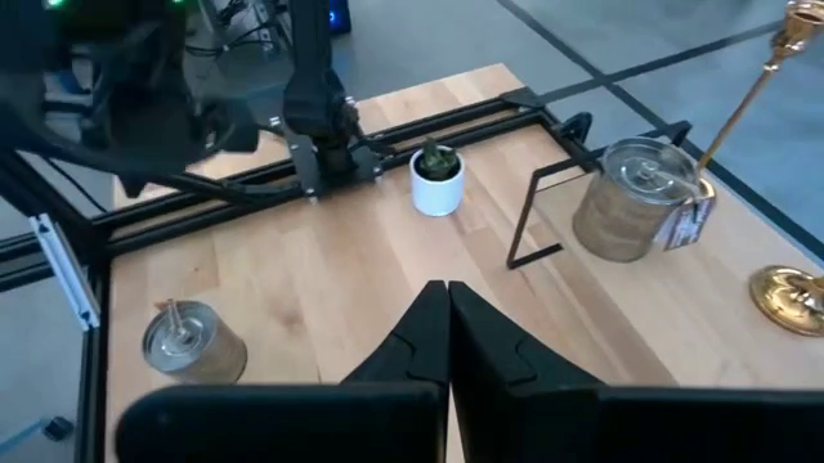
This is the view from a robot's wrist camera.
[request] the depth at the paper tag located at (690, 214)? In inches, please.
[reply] approx. 13.1 inches
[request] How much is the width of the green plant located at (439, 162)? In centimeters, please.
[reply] approx. 5.2 centimeters
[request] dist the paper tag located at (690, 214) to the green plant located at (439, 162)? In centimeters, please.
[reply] approx. 31.8 centimeters
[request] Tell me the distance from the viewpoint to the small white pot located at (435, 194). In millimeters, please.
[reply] approx. 584 millimeters
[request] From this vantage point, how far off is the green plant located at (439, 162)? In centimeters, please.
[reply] approx. 57.9 centimeters
